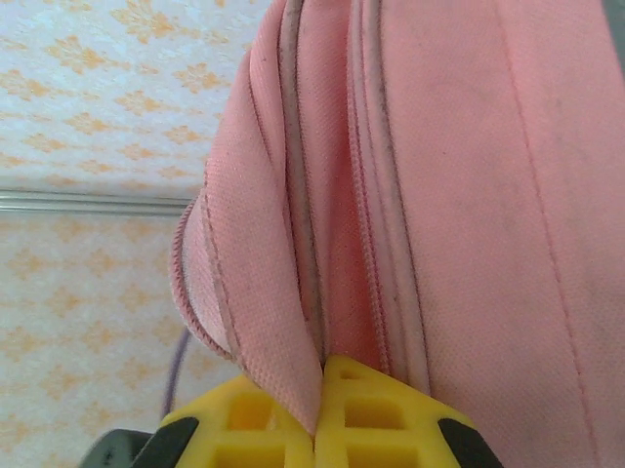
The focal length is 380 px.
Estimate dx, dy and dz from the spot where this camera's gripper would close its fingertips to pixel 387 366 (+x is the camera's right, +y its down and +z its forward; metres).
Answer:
(0.018, -0.001, 0.004)

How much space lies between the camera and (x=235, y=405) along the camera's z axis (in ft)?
0.229

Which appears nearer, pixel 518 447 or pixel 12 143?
pixel 518 447

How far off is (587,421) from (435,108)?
0.096 metres

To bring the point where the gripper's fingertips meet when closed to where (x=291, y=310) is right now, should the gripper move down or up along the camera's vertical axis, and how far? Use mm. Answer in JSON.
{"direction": "up", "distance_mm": 20}

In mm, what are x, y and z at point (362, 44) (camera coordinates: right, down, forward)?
(13, -54, 111)

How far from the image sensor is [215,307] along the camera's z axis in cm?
7.0

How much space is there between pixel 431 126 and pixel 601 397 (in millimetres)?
88

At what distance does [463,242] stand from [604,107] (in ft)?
0.225

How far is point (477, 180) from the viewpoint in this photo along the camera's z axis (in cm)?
11.2

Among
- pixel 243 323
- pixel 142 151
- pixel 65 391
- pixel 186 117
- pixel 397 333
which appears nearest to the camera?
pixel 243 323

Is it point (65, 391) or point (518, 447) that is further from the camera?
point (65, 391)

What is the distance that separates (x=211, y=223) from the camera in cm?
7.4

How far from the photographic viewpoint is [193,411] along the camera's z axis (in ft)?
0.215

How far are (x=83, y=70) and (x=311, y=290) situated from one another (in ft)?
1.493

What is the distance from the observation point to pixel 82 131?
1.742ft

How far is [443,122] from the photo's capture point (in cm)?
11.3

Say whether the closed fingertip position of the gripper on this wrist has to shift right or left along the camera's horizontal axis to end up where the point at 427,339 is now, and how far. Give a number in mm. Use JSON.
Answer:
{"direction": "right", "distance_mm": 28}

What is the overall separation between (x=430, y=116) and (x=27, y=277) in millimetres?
816

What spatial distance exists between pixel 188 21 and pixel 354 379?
1.289ft

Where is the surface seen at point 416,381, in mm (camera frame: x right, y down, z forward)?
(25, 38, 94)

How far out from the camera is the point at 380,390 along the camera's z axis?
73 mm

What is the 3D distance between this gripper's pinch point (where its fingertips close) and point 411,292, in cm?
3.2

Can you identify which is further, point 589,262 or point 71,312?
point 71,312

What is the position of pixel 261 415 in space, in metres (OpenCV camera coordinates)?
(-0.011, 0.036, 0.073)

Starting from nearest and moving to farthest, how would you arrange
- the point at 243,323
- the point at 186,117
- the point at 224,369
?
1. the point at 243,323
2. the point at 186,117
3. the point at 224,369

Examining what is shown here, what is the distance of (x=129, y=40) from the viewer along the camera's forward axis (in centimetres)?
38.2
